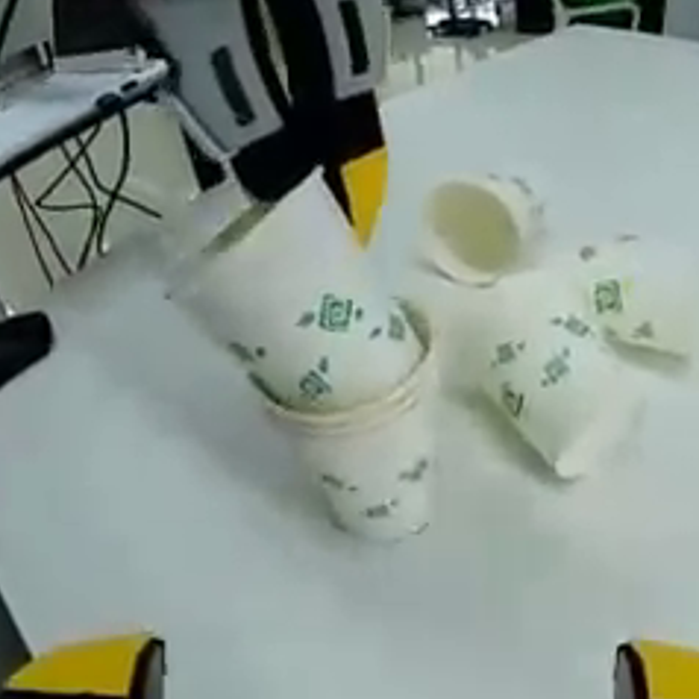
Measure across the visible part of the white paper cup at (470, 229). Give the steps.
Real size ≈ 8.1 cm
Opposite edges: (424, 229), (541, 229)
Apparent size = 541 - 424 = 117 px
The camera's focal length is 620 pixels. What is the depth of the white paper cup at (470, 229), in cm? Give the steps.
Distance from the camera = focal length * real size / apparent size = 620 * 8.1 / 117 = 42.9 cm
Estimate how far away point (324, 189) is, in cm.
20.6
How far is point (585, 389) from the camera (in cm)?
26.0
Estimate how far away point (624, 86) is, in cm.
72.4
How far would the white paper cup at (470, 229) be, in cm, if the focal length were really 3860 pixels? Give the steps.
Distance from the camera = focal length * real size / apparent size = 3860 * 8.1 / 117 = 267.2 cm
